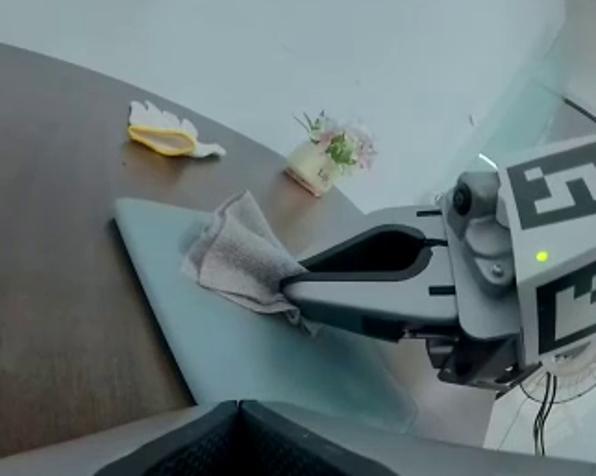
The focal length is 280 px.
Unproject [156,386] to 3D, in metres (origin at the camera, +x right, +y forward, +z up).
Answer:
(-0.060, 0.101, -0.065)

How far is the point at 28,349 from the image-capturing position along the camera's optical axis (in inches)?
2.88

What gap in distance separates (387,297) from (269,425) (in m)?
0.094

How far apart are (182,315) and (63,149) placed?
0.635 ft

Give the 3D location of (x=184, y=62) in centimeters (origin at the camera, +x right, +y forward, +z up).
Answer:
(-23.9, 55.3, 40.7)

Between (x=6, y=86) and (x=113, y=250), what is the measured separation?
0.300 metres

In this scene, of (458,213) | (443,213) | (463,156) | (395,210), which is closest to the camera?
(458,213)

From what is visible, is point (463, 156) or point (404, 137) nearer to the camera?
point (404, 137)

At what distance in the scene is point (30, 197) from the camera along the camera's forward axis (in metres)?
0.127

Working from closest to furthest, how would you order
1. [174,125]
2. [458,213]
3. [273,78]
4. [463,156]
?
[458,213], [174,125], [273,78], [463,156]

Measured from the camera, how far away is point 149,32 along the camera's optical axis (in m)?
0.471

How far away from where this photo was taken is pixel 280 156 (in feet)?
2.688

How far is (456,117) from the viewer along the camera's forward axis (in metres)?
1.286

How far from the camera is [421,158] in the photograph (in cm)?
131.3

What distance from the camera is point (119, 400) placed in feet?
0.280

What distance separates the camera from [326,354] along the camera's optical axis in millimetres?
174

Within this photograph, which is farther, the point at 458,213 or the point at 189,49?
the point at 189,49

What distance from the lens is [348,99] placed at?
0.883 m

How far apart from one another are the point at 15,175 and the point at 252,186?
0.309m

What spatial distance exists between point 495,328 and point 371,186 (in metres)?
1.162

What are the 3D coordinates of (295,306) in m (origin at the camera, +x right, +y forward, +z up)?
(-0.001, 0.178, -0.044)

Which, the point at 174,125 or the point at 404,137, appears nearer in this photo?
the point at 174,125

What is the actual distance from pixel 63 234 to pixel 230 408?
135 mm
